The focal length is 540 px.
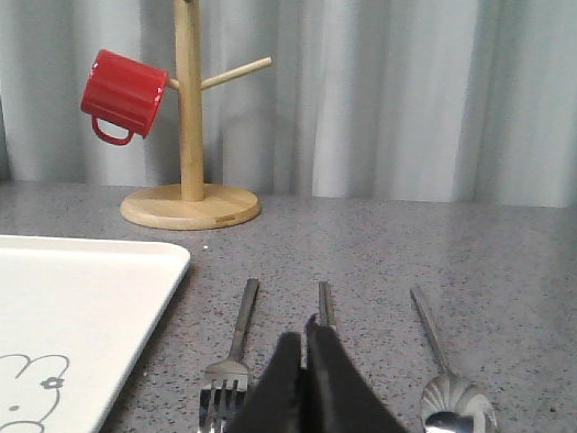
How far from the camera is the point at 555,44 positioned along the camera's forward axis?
610 mm

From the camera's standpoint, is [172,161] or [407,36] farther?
[172,161]

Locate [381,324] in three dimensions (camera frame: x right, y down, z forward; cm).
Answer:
(6.3, 7.4, 36.6)

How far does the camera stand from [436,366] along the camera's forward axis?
321 mm

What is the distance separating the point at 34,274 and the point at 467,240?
15.50 inches

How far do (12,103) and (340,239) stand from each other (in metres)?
0.44

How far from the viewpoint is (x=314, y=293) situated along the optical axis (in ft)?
1.34

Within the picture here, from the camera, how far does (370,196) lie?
0.69 metres

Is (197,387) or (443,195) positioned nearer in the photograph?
(197,387)

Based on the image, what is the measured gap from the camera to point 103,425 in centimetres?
26.2

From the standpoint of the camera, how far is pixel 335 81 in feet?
2.07

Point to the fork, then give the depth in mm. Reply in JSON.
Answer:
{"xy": [232, 368], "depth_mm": 292}

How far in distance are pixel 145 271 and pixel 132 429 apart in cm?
18.4

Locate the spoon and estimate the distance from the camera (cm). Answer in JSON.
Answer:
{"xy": [446, 387], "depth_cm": 30.0}

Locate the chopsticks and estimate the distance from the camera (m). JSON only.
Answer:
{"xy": [323, 302], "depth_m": 0.394}

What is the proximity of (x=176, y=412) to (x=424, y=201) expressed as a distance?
474 mm

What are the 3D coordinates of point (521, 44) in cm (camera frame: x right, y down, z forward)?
(26.5, -19.5, 61.8)

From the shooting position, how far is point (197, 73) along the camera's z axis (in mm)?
562

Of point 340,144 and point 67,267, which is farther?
point 340,144

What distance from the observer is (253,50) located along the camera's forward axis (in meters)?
0.63
